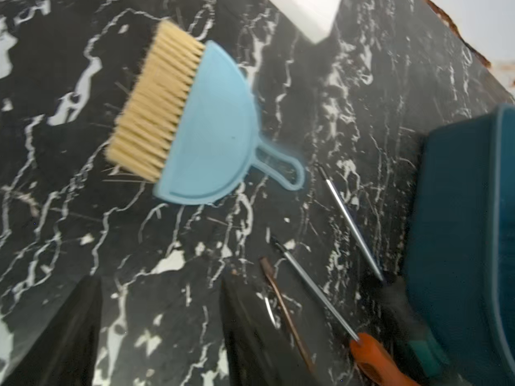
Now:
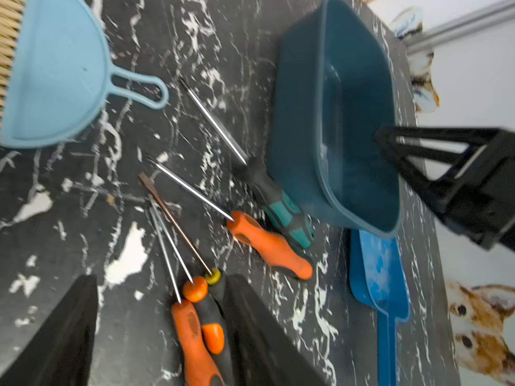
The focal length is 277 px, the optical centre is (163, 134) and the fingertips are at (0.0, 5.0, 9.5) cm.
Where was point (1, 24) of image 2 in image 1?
[176, 86]
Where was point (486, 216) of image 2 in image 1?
out of view
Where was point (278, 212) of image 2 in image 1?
[419, 354]
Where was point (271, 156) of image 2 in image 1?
[408, 277]
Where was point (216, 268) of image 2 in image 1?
out of view
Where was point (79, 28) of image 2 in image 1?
[234, 98]
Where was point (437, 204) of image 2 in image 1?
out of view
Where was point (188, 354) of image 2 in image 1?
out of view
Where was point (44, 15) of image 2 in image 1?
[209, 83]
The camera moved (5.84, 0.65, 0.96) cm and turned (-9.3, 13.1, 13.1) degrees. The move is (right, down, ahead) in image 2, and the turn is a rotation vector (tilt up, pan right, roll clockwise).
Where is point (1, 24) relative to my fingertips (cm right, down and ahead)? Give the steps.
Same point in image 1: (176, 86)
Lens distortion: small
Corrected for the turn = (176, 86) rotated by (9.3, -13.1, -13.1) degrees = (94, 42)
Shift in x = 94 - 1 = 93 px
Pixels from centre = 94 - 163 = -69 px
Depth = (focal length · move right - pixels from centre · move ahead) / shift = (277 · 5.84 - (-69) · 0.96) / 93 = (1617.68 - (-66.24)) / 93 = 1683.92 / 93 = 18.1 cm
Right of the camera ≈ -10.6 cm
Down from the camera ≈ -6.7 cm
Offset = (right, down, depth) - fingertips = (-10.6, -6.7, 18.1) - (0.0, 5.0, 9.5) = (-10.6, -11.7, 8.6) cm
Would the fingertips close on that exact spot? no
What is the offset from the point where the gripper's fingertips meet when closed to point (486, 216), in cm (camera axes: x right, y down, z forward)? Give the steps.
Same point in image 1: out of view, so can't triangulate
Estimated depth ≈ 20.9 cm
Right of the camera ≈ 24.5 cm
Down from the camera ≈ 5.9 cm
Offset = (right, down, depth) - fingertips = (24.5, 5.9, 20.9) - (0.0, 5.0, 9.5) = (24.5, 0.9, 11.4) cm
Would the fingertips close on that exact spot? no
